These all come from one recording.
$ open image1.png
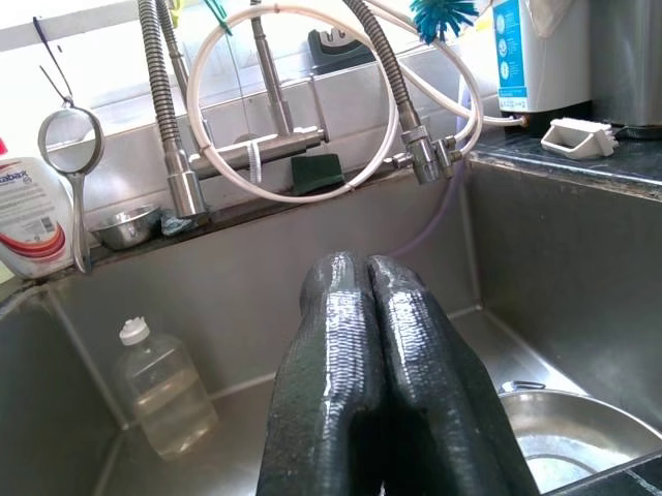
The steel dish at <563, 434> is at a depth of 37.5 cm.
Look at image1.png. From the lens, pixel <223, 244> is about 50.4 cm away.
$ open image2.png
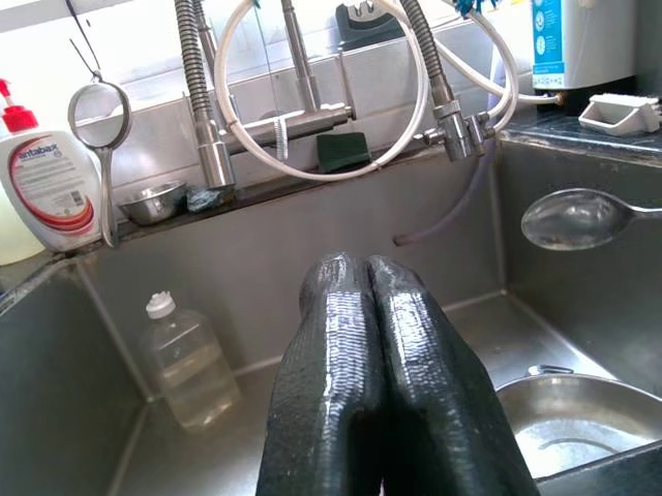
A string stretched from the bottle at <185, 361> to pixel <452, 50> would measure 50.9 cm.
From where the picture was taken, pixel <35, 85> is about 53.2 cm away.
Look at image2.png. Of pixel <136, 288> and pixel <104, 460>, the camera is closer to pixel <104, 460>.
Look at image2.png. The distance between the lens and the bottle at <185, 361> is 47.4 cm.
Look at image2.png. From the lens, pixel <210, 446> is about 46.7 cm away.
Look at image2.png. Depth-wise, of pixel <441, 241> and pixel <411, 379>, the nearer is pixel <411, 379>.
